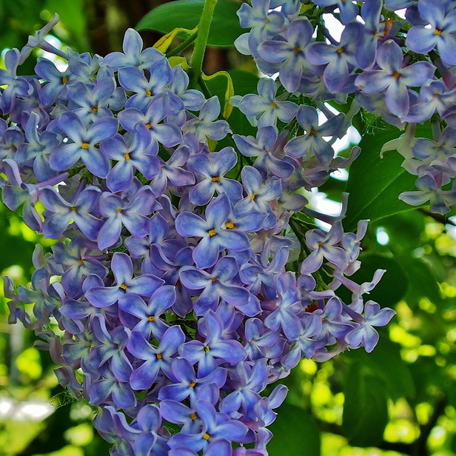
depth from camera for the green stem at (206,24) 32.0 cm.
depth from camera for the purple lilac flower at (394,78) 28.1 cm.
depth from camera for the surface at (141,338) 27.8 cm.
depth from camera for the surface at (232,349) 28.0 cm.
